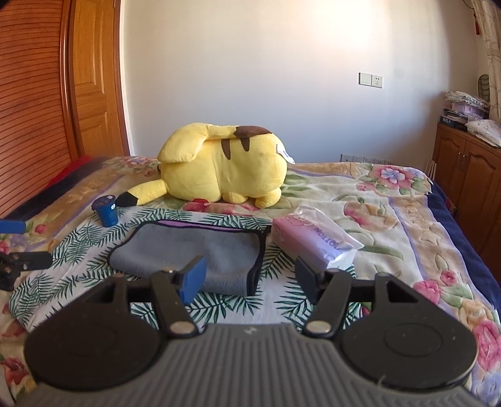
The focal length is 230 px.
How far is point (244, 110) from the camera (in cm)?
153.9
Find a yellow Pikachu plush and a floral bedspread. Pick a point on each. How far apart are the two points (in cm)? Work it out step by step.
Yellow Pikachu plush: at (211, 163), depth ≈ 63.8 cm
Floral bedspread: at (379, 204), depth ≈ 63.6 cm
Gap across the image ≈ 51.9 cm
Depth gap = 63.8 − 63.6 = 0.2 cm
Total distance = √(gap across the image² + depth gap²) = √(51.9² + 0.2²) = 51.9 cm
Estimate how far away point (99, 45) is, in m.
1.170
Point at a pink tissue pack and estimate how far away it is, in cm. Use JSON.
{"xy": [307, 234], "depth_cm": 40.2}
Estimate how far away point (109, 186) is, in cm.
73.6
